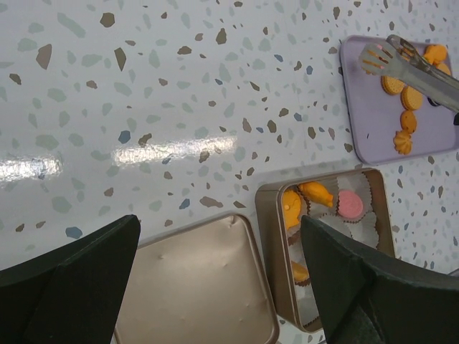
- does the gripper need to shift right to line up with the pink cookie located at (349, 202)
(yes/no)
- yes
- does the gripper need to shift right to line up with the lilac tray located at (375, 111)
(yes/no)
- yes
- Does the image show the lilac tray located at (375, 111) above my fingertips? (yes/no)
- Yes.
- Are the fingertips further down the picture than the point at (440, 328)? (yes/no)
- No.
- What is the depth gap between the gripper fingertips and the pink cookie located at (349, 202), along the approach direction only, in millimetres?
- 167 mm.
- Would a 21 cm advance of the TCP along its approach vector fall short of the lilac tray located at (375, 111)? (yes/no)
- yes
